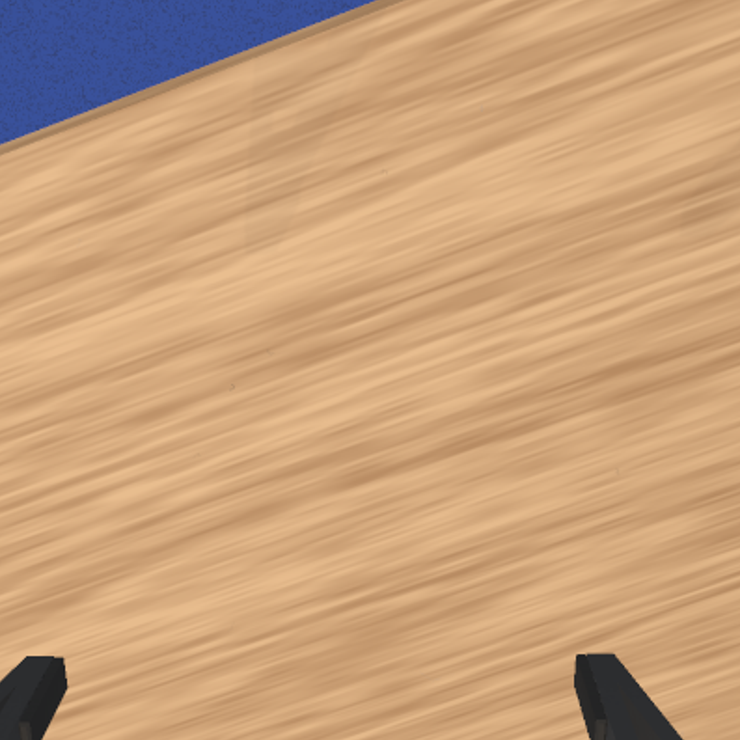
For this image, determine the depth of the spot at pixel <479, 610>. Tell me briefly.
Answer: Looks like 22.5 centimetres.
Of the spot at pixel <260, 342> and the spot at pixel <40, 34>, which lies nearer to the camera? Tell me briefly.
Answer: The spot at pixel <260, 342>.
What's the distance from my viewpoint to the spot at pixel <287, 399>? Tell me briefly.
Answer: 20.8 centimetres.
